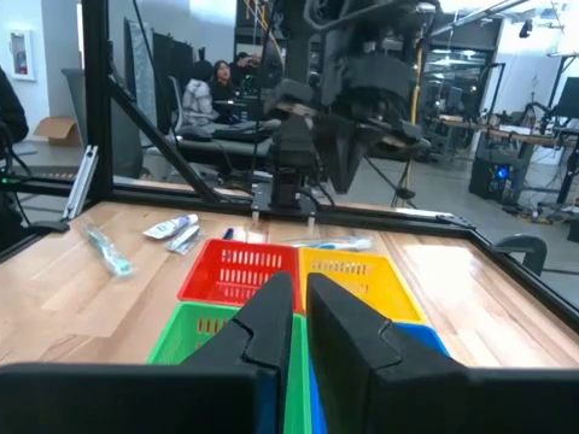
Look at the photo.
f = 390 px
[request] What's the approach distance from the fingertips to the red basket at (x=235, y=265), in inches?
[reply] Estimated 13.5 inches.
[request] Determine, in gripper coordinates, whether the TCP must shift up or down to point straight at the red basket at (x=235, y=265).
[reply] In the gripper's own frame, pointing straight at the red basket at (x=235, y=265) requires the gripper to move down.
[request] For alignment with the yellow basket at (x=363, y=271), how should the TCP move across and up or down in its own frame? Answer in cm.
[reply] It's 10.5 centimeters to the right and 17.8 centimeters down.
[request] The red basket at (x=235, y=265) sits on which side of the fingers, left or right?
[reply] Left!
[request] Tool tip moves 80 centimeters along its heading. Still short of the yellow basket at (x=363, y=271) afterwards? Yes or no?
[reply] No
